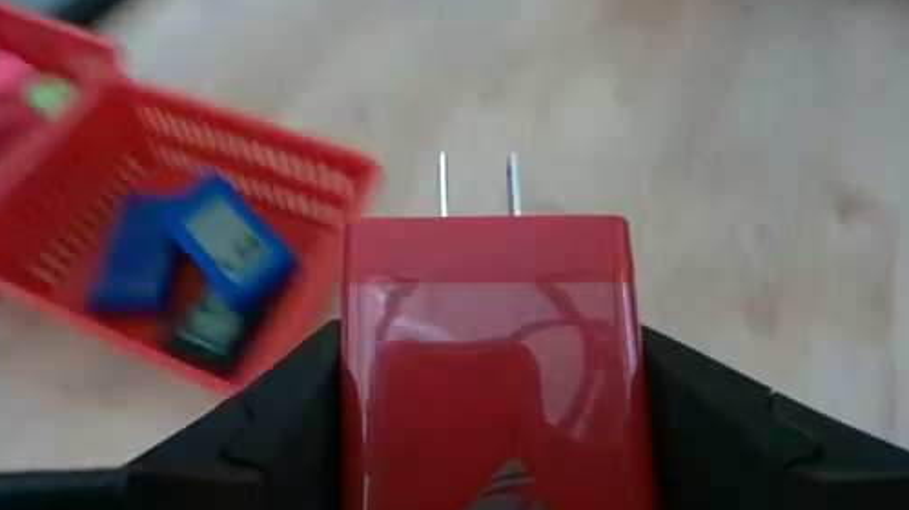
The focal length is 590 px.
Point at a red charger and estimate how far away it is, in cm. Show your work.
Position in the image: (498, 469)
Edges: (343, 357), (640, 357)
Size in pixels = 640 - 343 = 297 px
Physical size: about 4.2 cm
Depth = focal length * physical size / size in pixels = 590 * 4.2 / 297 = 8.3 cm
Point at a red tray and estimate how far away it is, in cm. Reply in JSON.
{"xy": [146, 139], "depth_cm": 30.1}
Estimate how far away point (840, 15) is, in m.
0.37
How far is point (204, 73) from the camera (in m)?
0.36
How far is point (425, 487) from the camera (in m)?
0.08
